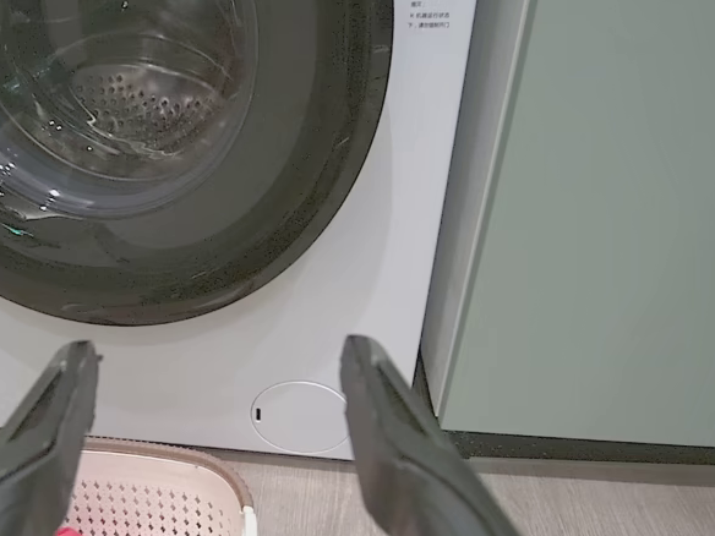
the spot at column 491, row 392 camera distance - 66 cm
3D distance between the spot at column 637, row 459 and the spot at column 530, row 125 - 45 cm
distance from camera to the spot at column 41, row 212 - 51 cm
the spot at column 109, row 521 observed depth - 55 cm
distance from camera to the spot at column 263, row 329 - 60 cm
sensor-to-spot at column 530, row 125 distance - 51 cm
